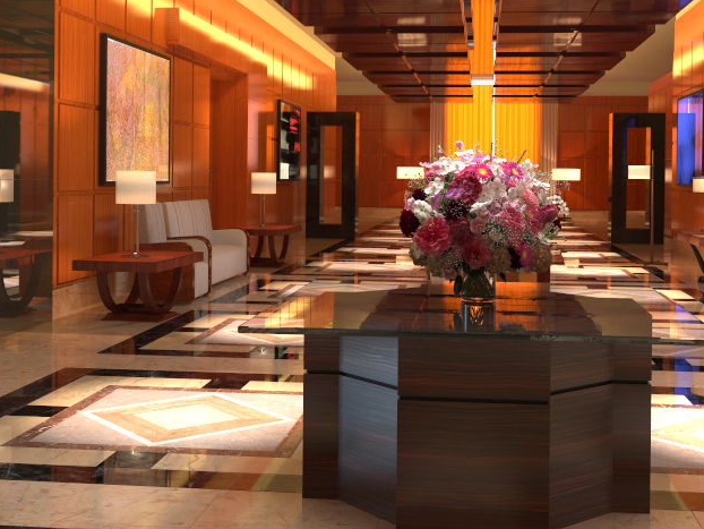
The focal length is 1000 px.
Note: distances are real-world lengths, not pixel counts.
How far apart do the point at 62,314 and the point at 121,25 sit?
9.96ft

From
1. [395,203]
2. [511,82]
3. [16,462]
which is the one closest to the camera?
[16,462]

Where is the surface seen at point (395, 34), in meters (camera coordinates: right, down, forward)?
(0.62, -3.30, 14.19)

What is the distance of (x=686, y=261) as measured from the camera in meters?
15.2

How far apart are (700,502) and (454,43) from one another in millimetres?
11957

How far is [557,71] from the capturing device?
19459 millimetres

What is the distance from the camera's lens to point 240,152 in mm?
14917

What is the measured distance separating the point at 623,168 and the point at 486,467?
53.6 feet

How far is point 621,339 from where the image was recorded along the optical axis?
323cm

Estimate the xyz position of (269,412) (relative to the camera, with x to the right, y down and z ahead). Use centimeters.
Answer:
(-43, 77, 537)

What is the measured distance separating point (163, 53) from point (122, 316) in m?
3.91

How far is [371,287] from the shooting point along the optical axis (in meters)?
4.58

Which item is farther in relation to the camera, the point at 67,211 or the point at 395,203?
the point at 395,203

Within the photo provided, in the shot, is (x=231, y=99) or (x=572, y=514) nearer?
(x=572, y=514)

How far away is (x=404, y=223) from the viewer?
13.3 feet

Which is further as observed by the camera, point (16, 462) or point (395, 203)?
point (395, 203)

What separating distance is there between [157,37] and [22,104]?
3.56 metres

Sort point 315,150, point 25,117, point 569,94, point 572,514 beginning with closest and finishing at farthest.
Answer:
point 572,514, point 25,117, point 315,150, point 569,94

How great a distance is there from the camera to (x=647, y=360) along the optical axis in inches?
148

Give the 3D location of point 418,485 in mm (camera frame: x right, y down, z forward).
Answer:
(228, 753, 3509)

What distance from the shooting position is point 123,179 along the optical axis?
8444mm

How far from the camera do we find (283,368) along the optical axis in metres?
6.56

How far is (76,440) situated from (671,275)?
383 inches
